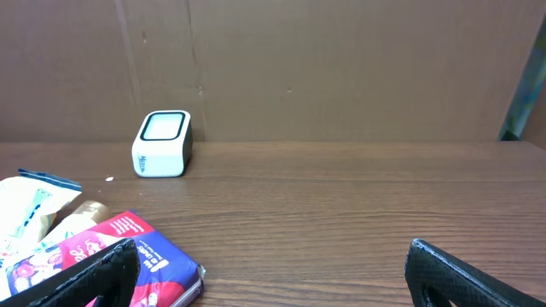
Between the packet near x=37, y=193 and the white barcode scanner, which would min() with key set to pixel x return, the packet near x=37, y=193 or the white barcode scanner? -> the packet
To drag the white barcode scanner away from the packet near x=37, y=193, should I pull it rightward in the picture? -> yes
